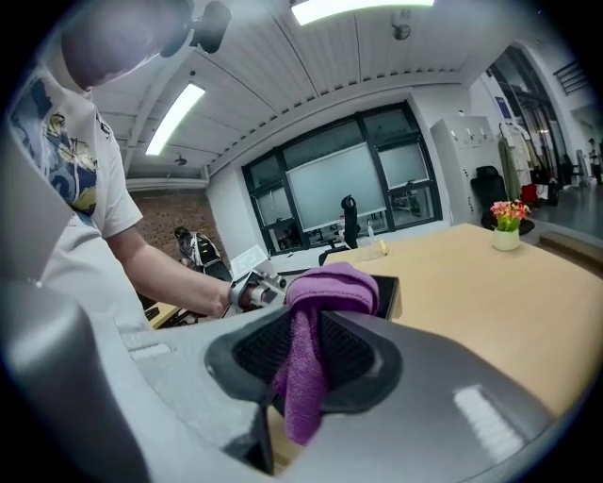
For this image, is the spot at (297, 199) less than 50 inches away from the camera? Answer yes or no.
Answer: No
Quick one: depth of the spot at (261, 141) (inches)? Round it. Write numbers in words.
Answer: Eighty-eight inches
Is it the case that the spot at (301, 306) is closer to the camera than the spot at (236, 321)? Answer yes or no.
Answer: No
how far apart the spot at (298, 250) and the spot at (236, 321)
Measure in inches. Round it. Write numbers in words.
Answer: One hundred thirteen inches
